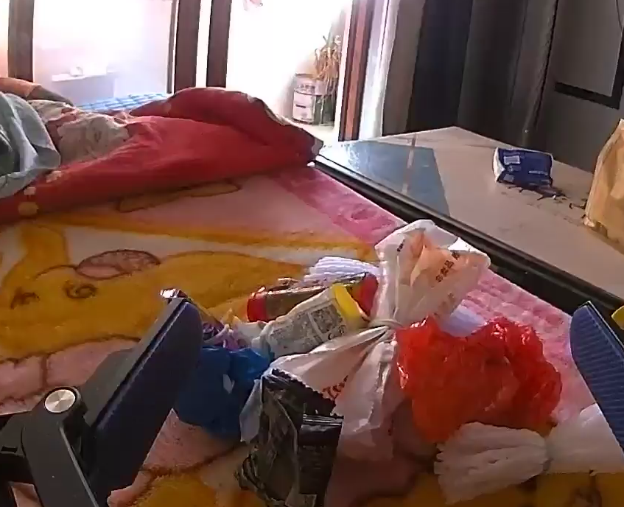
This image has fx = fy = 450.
please estimate depth for the spot at pixel (563, 13)
Measure in centimetres.
Roughly 194 centimeters.
Is it the spot at pixel (201, 285) or the spot at pixel (309, 501) that's closer to the camera?
The closer one is the spot at pixel (309, 501).
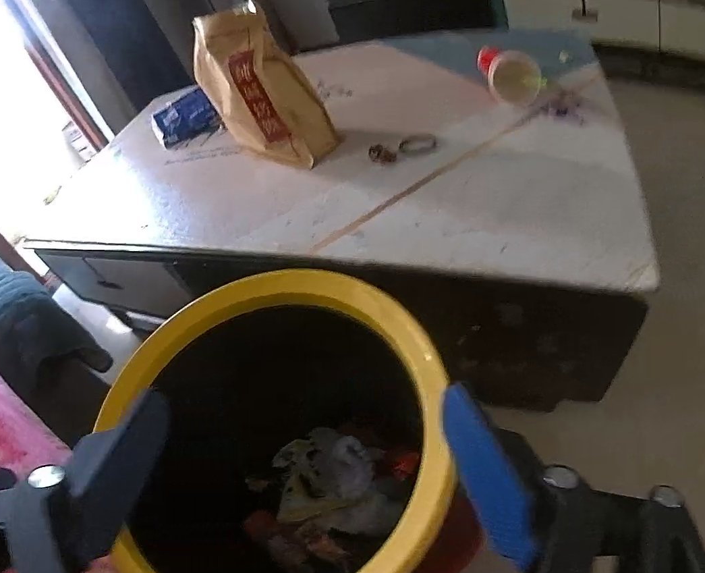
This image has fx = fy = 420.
please estimate depth for the spot at pixel (102, 154)
Measure in centimetres.
Roughly 103 centimeters.
Is it the spot at pixel (79, 161) or the spot at pixel (314, 557) that's closer to the camera?
The closer one is the spot at pixel (314, 557).
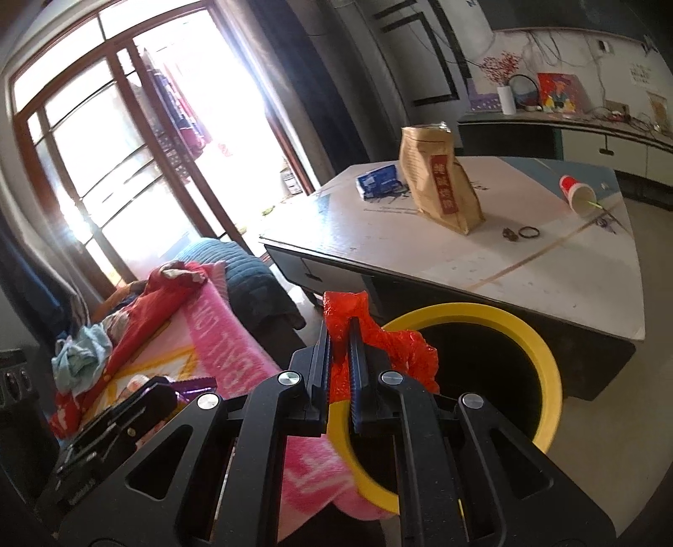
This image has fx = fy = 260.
please estimate depth for the spot at pixel (276, 128)
Measure in centimetres.
Roughly 174 centimeters.
Is it the spot at pixel (149, 149) or the spot at pixel (191, 73) that's closer to the camera?
The closer one is the spot at pixel (149, 149).
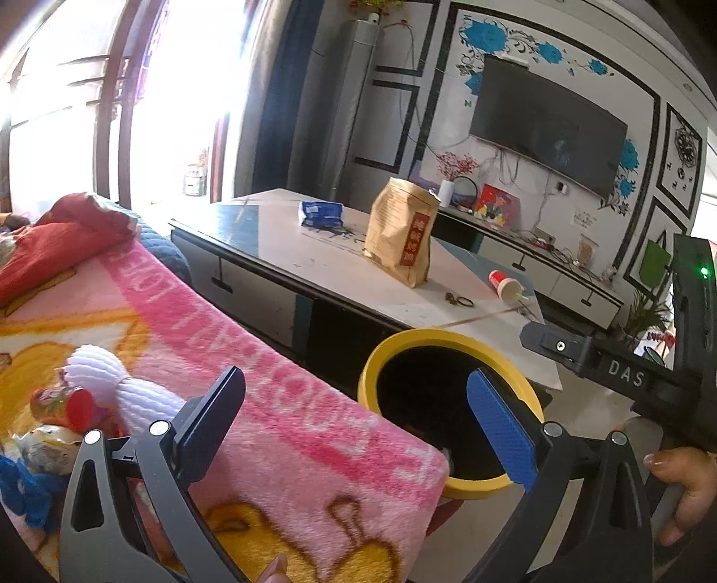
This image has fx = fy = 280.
please estimate depth for the spot at pixel (288, 274)
Measure in centimetres.
Roughly 66 centimeters.
Is it the spot at pixel (541, 222) or the spot at pixel (273, 295) that's closer to the camera?
The closer one is the spot at pixel (273, 295).
